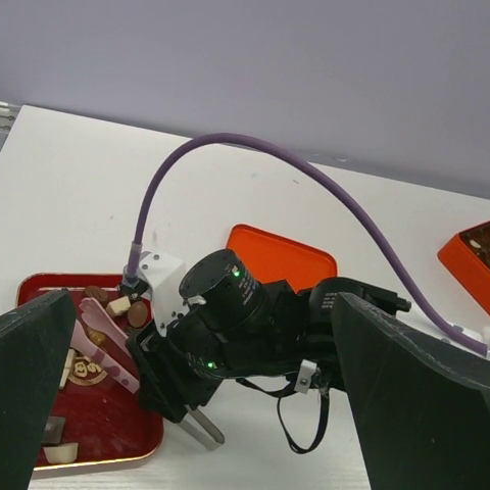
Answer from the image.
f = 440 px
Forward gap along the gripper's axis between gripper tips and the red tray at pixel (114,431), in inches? 2.8
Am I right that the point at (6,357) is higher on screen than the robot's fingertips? no
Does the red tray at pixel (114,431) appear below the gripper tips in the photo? yes
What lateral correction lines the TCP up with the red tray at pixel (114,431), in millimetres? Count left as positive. 112
